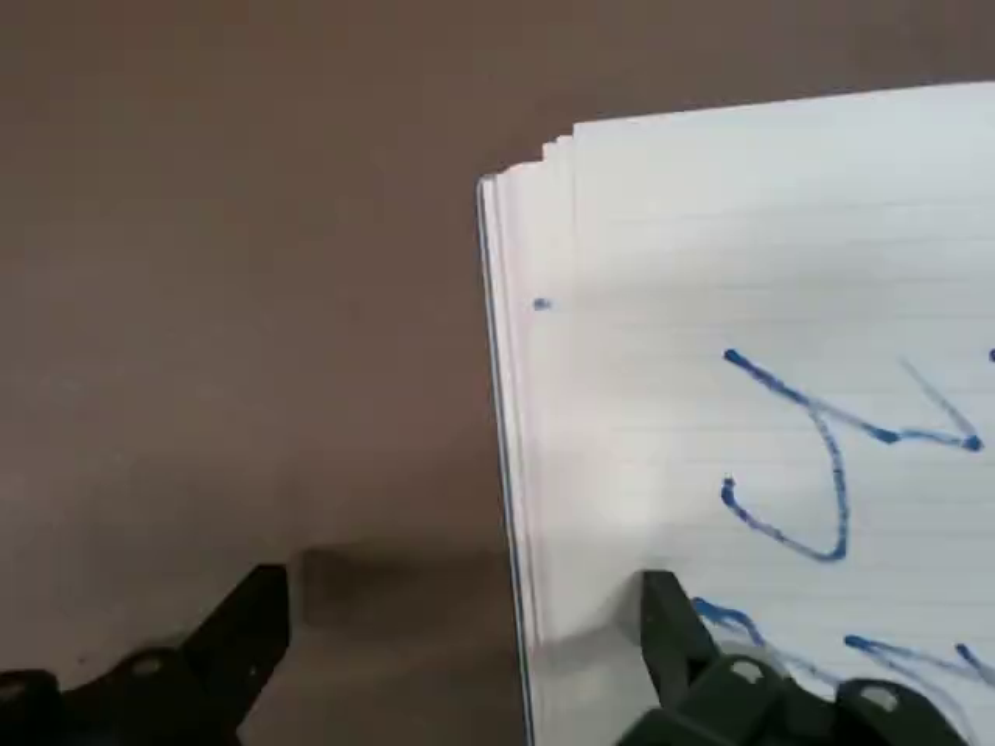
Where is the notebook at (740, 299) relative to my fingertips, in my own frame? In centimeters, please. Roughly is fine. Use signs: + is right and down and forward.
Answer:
[6, -7, -1]
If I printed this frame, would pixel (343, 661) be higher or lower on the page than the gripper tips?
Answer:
lower
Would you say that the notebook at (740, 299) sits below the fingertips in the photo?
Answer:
no
